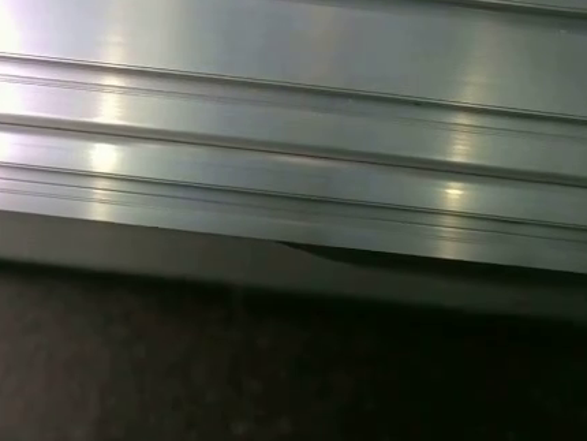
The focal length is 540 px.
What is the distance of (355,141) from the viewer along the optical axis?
219 mm

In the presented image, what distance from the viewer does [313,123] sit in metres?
0.22

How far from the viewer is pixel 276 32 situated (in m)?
0.20

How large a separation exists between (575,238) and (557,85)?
6.5 cm

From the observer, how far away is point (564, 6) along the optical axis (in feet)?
0.68

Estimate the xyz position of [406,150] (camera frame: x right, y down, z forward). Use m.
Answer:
(0.045, -0.028, 0.222)

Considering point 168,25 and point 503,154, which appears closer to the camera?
point 168,25

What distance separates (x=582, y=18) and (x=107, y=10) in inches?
7.01

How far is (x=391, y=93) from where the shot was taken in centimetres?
21.3

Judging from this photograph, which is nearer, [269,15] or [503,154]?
[269,15]

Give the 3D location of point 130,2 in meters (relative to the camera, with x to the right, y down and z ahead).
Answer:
(-0.061, -0.082, 0.197)

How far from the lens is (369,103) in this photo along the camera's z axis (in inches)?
8.49

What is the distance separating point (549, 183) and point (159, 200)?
6.29 inches

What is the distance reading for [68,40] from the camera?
0.20m

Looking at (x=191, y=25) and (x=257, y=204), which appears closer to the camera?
(x=191, y=25)

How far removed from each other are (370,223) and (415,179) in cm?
2.5

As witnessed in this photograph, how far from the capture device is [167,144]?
0.21 meters

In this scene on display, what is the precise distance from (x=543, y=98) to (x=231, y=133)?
0.12 metres

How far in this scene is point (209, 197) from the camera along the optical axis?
22.1 centimetres

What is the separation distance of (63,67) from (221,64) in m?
0.06

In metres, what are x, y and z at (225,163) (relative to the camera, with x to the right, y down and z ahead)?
(-0.028, -0.023, 0.217)
